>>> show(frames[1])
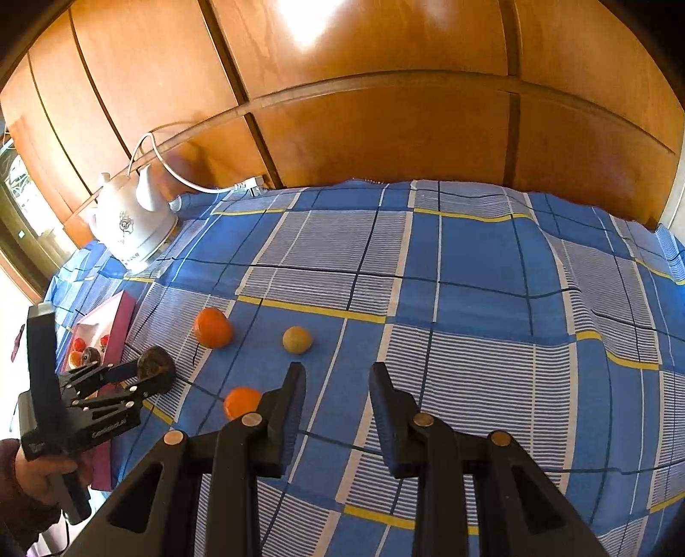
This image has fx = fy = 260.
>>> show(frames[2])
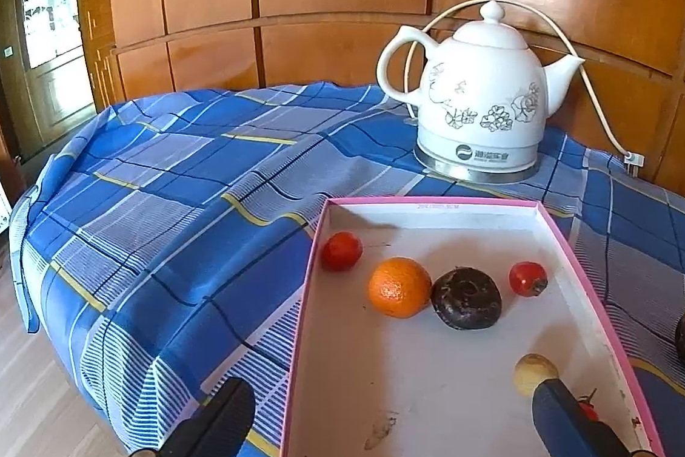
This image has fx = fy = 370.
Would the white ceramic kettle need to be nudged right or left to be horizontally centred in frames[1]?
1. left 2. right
2.
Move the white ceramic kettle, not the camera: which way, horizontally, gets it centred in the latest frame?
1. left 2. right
1.
